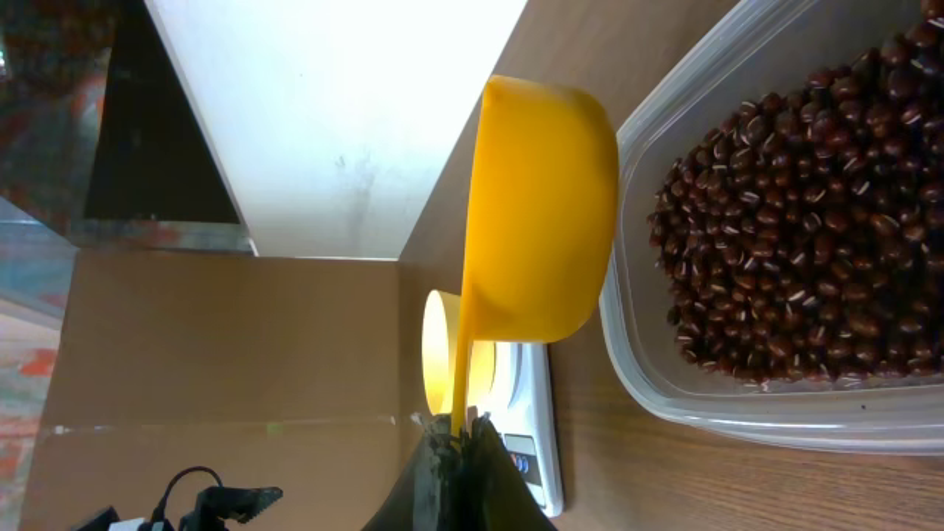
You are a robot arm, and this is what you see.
1. In gripper terms, how much left/right and up/down until the tool tip points at the yellow scoop at (546, 167)?
Right by 17 millimetres and up by 48 millimetres.
2. How far off is the yellow scoop at (546, 167) from whoever took this picture?
About 101 millimetres.
